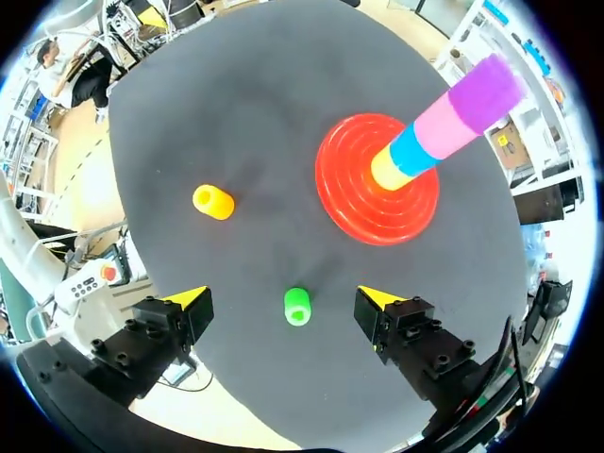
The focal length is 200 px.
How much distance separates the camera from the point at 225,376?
8.21 inches

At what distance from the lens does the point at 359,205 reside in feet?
0.669

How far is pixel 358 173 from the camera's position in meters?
0.207

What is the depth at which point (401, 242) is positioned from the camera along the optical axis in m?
0.223

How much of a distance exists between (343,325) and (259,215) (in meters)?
0.166

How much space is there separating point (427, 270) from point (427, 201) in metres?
0.092

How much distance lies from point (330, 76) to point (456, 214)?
283 millimetres

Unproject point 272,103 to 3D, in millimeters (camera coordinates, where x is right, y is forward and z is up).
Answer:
(-26, 244, 163)

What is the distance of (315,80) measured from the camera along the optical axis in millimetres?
246

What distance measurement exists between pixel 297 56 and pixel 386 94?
160 mm

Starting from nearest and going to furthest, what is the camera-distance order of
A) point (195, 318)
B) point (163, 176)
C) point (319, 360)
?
point (195, 318) < point (319, 360) < point (163, 176)

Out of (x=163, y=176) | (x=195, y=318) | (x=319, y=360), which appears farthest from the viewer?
(x=163, y=176)

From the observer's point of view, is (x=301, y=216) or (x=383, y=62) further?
(x=383, y=62)

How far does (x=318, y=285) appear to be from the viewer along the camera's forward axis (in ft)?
0.717

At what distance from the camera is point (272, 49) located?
0.256 metres

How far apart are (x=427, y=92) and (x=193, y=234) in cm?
44.2

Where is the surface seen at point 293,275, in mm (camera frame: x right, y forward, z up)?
(3, 221, -62)

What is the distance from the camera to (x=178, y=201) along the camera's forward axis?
23.4cm

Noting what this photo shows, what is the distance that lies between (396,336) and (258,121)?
26.8 cm

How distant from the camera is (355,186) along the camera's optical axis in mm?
206

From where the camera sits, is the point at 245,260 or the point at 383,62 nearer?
the point at 245,260

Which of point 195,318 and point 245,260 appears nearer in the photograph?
point 195,318

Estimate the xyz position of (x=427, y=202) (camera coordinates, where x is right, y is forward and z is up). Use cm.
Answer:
(16.7, 20.3, 2.2)
